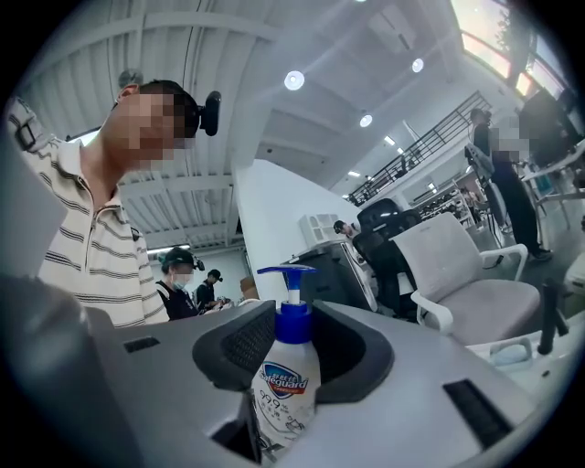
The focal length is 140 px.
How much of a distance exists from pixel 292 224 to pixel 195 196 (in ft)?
6.07

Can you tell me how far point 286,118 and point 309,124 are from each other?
941mm

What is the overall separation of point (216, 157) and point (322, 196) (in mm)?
2592

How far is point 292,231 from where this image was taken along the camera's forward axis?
2.63 meters

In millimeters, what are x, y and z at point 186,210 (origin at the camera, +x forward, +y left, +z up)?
(2297, 2067, 453)

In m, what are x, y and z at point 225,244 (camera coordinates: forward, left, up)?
(4.028, 2.093, -0.329)

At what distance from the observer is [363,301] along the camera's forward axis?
1.05 meters

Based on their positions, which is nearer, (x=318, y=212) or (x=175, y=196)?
(x=175, y=196)

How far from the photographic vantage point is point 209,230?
10.175ft

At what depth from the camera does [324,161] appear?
19.637 ft

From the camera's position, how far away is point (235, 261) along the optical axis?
3.88m

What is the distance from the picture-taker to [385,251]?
0.86 meters

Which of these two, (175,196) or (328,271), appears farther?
(175,196)

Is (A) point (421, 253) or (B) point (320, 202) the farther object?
(B) point (320, 202)

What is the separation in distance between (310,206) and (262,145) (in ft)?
11.67

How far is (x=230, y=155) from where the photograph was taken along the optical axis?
5.543 feet

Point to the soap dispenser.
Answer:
(285,388)

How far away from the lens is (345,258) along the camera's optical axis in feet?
3.72
